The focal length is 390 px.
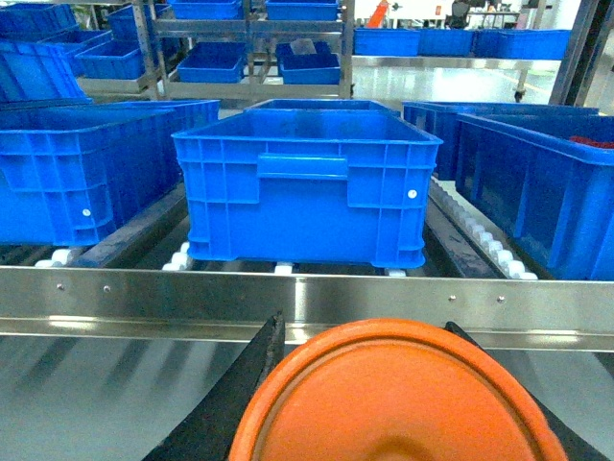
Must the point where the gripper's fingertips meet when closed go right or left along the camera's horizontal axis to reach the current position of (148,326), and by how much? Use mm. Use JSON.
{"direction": "left", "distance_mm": 208}

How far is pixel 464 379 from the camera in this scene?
0.067m

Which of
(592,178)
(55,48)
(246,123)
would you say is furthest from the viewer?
(55,48)

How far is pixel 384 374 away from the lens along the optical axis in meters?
0.066

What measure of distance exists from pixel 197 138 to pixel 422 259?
1.042 feet

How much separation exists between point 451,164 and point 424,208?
0.481 m

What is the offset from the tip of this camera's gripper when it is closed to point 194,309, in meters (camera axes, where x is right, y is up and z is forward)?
(-0.150, -0.061, 0.353)

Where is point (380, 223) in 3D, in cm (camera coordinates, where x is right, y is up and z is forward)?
(8.2, 1.9, 47.6)

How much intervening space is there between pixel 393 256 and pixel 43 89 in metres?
1.155

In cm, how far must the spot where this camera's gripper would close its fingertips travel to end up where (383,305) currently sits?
35.5

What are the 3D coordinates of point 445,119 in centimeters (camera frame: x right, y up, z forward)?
(30.5, 27.5, 88.6)

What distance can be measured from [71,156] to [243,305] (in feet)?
1.002

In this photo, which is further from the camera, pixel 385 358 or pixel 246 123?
pixel 246 123

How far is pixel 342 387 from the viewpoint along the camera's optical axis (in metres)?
0.065

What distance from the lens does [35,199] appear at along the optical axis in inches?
20.53

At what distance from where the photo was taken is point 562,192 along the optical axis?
47.8cm

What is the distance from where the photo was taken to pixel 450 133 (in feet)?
2.911

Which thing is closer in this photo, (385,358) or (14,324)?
(385,358)

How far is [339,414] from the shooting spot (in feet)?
0.207

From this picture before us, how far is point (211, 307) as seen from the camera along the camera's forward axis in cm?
45.2

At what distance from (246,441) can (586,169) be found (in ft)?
1.659

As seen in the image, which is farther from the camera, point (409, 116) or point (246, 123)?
point (409, 116)

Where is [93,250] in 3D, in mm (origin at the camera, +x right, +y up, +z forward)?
(-284, -15, 494)

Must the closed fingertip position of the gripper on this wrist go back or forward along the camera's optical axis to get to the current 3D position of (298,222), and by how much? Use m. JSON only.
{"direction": "forward", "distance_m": 0.383}

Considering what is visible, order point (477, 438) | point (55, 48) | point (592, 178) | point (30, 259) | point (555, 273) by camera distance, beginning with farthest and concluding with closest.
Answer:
point (55, 48) > point (30, 259) > point (555, 273) > point (592, 178) > point (477, 438)

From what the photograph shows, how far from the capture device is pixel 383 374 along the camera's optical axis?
6.6 centimetres

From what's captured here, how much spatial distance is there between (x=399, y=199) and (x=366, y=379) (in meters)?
0.419
